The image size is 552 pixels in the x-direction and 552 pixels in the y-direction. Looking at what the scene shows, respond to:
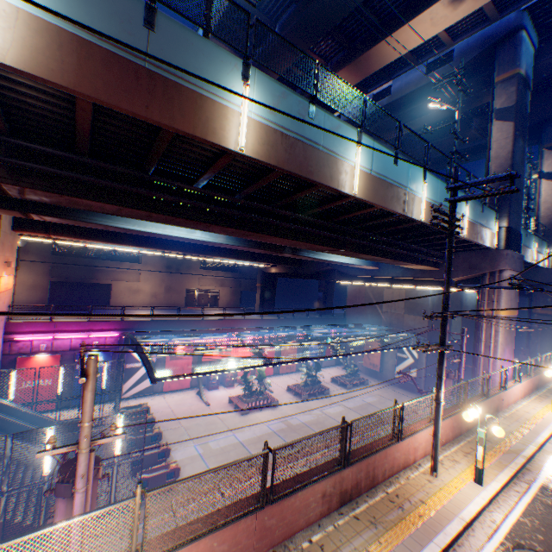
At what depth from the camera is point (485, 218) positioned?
18297 millimetres

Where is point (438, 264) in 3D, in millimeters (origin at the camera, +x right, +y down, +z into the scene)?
(12959, -928, 22000)

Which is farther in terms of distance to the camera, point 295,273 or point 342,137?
point 295,273

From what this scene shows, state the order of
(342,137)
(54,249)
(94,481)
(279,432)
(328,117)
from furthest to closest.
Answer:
(54,249)
(279,432)
(328,117)
(94,481)
(342,137)

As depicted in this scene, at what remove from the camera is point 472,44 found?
21.2 meters

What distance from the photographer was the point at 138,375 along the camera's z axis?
25.4m

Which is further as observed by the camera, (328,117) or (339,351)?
(339,351)

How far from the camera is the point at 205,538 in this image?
200 inches

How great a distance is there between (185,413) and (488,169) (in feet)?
100

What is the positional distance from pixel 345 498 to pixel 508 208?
21.4 meters

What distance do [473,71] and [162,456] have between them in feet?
118

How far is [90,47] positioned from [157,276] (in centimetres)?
4319

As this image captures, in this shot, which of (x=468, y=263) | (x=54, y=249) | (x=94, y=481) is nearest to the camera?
(x=94, y=481)

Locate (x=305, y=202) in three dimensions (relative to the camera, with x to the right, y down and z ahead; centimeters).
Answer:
(133, -330, 1235)

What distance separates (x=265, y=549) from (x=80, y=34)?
11.4 metres

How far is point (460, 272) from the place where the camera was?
816 inches

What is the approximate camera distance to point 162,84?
21.5 ft

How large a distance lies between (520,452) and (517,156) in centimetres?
1933

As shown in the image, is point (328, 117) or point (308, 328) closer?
point (328, 117)

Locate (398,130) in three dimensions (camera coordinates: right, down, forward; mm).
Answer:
(5292, -6302, 11969)

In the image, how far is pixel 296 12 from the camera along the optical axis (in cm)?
1844

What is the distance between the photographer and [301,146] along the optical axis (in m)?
9.08

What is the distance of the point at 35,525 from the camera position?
11.6 meters
